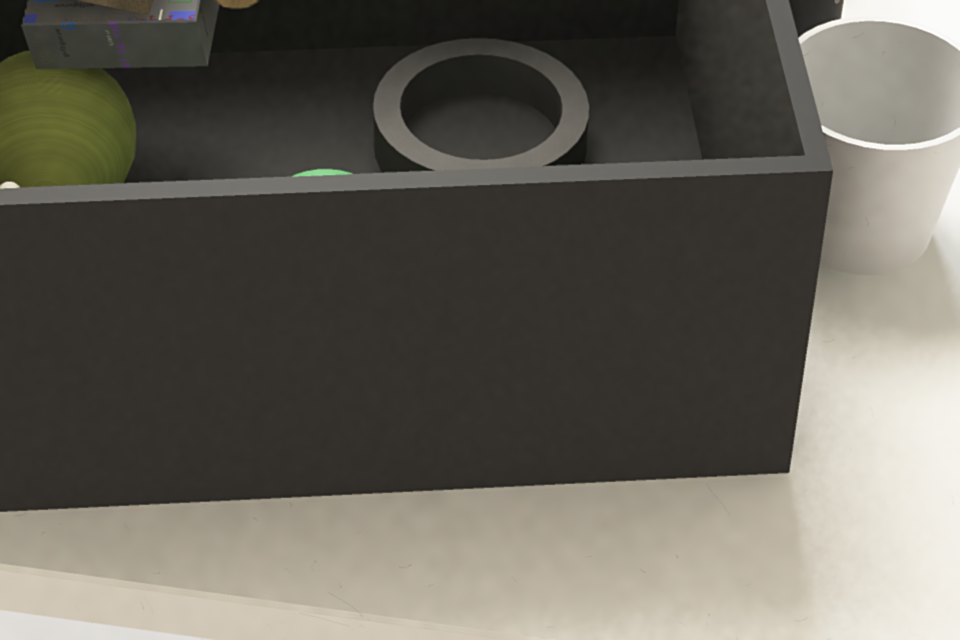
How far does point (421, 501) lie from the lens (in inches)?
46.27

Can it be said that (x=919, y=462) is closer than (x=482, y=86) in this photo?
Yes

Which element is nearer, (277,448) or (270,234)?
(270,234)

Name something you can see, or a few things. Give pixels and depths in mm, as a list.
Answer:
- cup (884, 106): 1296 mm

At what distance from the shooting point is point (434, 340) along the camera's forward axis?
1117 mm

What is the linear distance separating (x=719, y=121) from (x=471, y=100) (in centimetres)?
14.0

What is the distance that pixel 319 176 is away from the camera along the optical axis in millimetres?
1063

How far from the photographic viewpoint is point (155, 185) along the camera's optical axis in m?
1.06

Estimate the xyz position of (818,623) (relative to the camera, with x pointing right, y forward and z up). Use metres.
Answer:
(0.136, 1.133, -0.122)

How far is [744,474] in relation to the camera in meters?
1.19

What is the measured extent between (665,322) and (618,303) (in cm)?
2.3

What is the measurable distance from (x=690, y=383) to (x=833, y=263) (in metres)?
0.16

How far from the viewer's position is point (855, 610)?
113.8 centimetres

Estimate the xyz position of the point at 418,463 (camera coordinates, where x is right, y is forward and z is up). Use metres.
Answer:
(-0.025, 1.166, -0.059)

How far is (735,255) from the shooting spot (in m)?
1.10

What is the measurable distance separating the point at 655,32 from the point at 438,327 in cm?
33.1

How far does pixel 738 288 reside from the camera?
1111 mm
